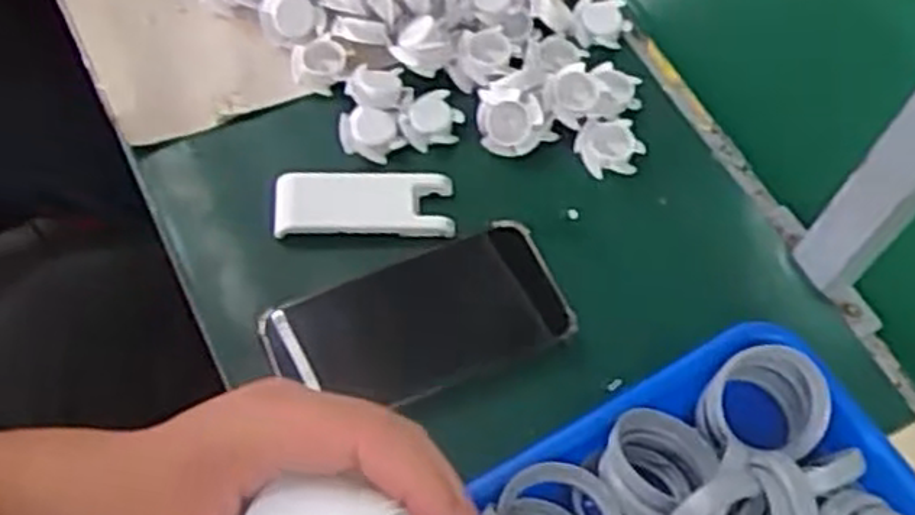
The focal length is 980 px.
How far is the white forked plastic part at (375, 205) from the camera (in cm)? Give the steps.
Edge pixels: (274, 195), (451, 195)
Physical size ~ 10.4 cm
Size in pixels = 451 - 274 = 177 px
Depth = focal length * physical size / size in pixels = 980 * 10.4 / 177 = 57.6 cm
